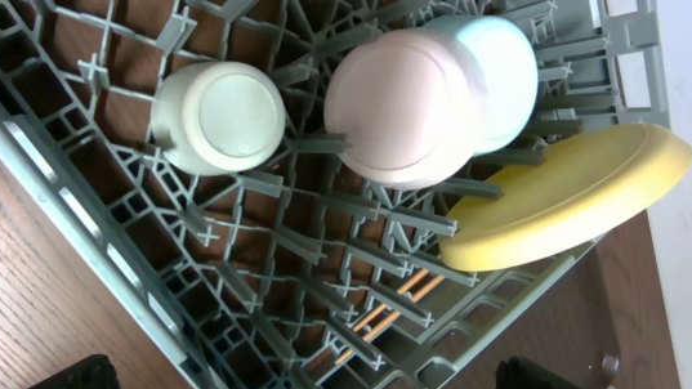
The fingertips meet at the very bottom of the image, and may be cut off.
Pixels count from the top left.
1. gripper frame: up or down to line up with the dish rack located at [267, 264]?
down
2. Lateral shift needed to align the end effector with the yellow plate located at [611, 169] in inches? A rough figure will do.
8 in to the right
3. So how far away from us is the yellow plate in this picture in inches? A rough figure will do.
11 in
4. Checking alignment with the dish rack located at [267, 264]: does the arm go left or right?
left
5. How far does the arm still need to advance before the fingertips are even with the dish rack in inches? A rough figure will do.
10 in
